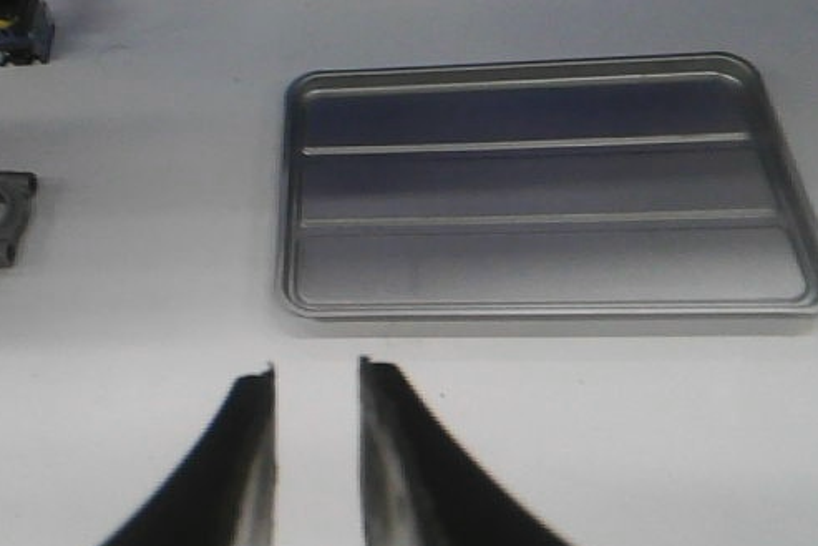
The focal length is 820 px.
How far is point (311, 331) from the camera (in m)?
0.36
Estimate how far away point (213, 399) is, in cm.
35.0
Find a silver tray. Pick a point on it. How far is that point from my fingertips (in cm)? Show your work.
Where the fingertips would meet: at (322, 431), depth ~ 11.7 cm
Silver tray: at (589, 185), depth ~ 38.8 cm
Ahead = object depth - fingertip depth = 38.8 - 11.7 = 27.1 cm
Right of the fingertips ~ 13.3 cm
Down from the fingertips ~ -4.2 cm
Straight-line distance = sqrt(ahead**2 + right**2 + down**2) = sqrt(27.1**2 + 13.3**2 + (-4.2)**2) = 30.5 cm
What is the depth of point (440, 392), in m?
0.34
